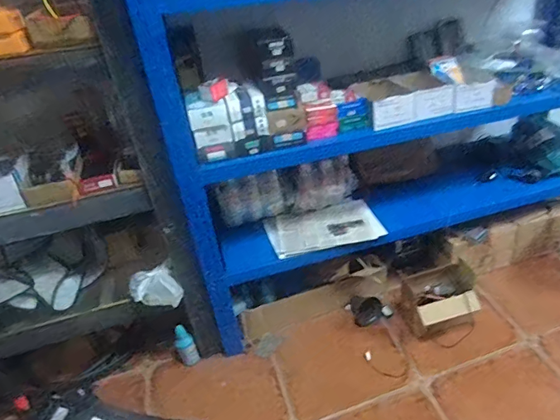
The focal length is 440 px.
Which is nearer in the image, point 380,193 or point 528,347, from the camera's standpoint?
point 528,347

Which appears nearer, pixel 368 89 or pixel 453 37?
pixel 368 89

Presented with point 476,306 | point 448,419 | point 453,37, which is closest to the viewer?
point 448,419

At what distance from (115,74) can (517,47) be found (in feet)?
5.539

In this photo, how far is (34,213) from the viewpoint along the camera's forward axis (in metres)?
1.413

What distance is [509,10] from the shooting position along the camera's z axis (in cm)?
172.6

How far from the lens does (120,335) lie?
188.1cm

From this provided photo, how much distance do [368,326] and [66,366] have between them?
4.059ft

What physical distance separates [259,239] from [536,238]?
49.66 inches

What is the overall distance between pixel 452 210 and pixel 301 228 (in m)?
0.733

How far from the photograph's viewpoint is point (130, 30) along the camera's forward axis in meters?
1.163

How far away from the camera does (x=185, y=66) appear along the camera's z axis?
1.520m

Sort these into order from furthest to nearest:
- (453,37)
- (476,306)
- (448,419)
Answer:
(453,37)
(476,306)
(448,419)

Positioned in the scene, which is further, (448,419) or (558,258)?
(558,258)

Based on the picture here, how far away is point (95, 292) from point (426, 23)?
1690 millimetres

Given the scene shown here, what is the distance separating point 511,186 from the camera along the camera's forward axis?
6.190 feet

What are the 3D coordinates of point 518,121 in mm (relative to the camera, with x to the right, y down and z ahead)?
(1148, -428, 1988)

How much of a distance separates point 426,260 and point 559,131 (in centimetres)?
85.4

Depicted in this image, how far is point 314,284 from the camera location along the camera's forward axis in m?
1.854

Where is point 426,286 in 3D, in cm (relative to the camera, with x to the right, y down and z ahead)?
(59.0, 30.5, 170.9)

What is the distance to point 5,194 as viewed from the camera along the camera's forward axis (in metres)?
1.369

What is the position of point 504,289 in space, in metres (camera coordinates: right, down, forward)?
(0.962, 0.341, 1.794)

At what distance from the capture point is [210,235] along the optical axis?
1.513 m
